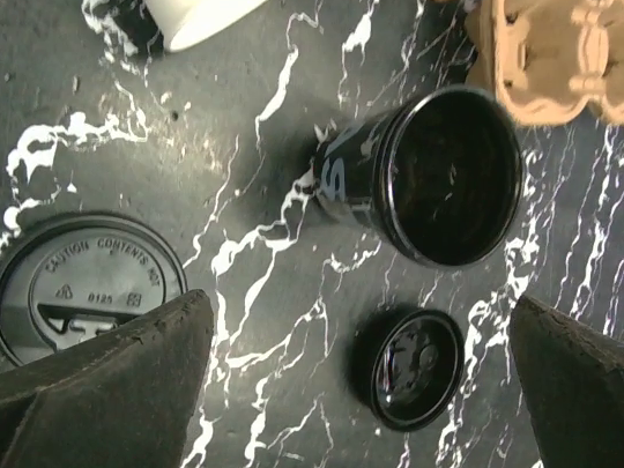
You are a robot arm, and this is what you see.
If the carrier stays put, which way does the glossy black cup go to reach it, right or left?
right
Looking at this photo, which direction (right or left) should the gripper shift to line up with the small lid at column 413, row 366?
right
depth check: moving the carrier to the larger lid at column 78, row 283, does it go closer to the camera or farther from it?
closer
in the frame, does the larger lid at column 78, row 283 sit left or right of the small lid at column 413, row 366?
left
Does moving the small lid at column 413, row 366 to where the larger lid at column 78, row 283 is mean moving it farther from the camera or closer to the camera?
closer
